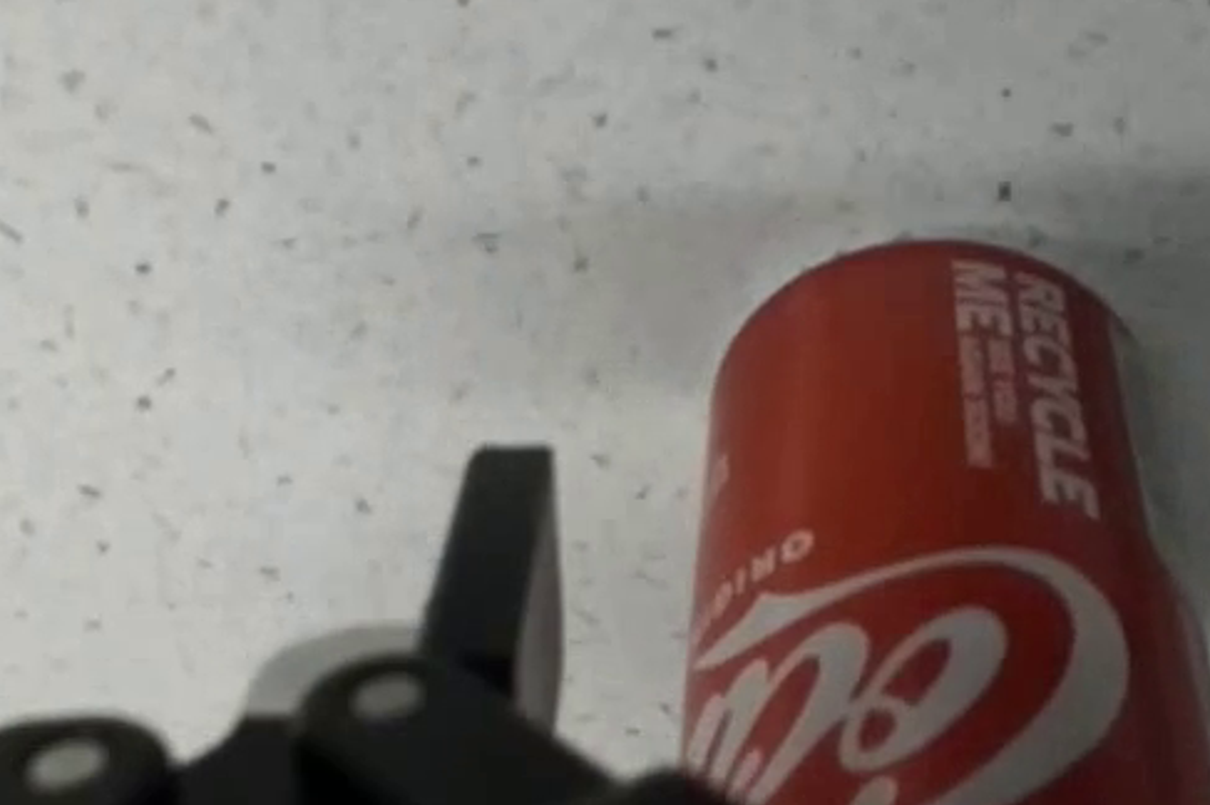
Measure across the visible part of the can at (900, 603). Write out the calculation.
Actual size ≈ 5.1 cm
Edge pixels: (687, 647), (1162, 550)
Apparent size = √((1162 − 687)² + (647 − 550)²) = 485 px
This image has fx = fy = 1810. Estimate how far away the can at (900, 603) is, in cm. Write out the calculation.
Distance = focal length × actual size ÷ apparent size = 1810 × 5.1 ÷ 485 = 19.0 cm
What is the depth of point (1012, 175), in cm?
22.1
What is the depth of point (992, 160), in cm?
22.0
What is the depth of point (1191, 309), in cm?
23.0
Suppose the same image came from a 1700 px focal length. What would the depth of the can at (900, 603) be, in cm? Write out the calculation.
Distance = focal length × actual size ÷ apparent size = 1700 × 5.1 ÷ 485 = 17.9 cm
